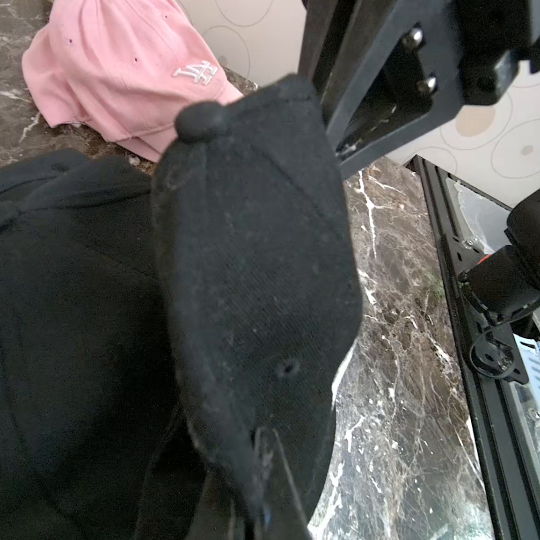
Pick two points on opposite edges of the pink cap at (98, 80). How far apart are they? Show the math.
True span ≈ 17.4 cm
Edges: (47, 120), (185, 15)
Apparent span = √((185 - 47)² + (120 - 15)²) = 173 px
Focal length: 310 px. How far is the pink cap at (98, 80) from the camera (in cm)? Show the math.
Depth = focal length · true span / apparent span = 310 · 17.4 / 173 = 31.2 cm
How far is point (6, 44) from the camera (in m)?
0.360
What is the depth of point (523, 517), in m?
0.256
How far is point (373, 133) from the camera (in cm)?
14.4
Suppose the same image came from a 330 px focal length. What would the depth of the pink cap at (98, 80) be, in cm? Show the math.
Depth = focal length · true span / apparent span = 330 · 17.4 / 173 = 33.2 cm
